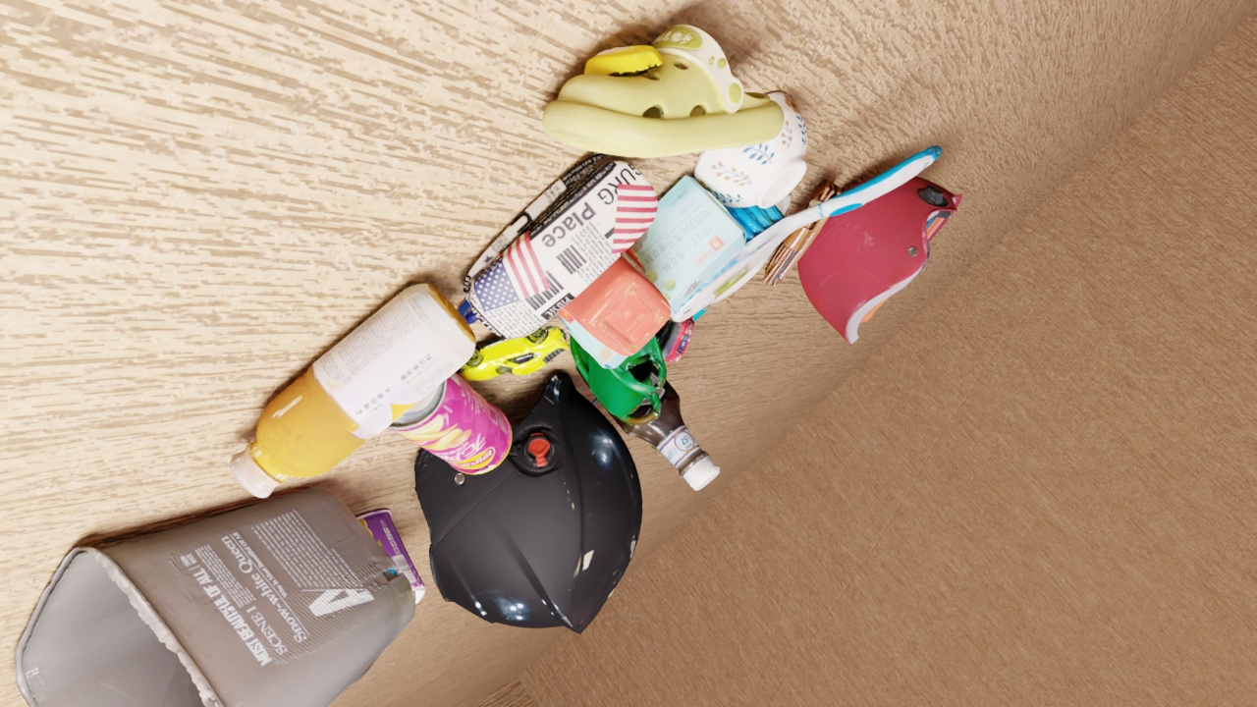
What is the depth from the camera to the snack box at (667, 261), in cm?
81.1
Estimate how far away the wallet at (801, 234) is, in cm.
104.5
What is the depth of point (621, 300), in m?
0.692
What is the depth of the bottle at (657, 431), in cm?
98.8
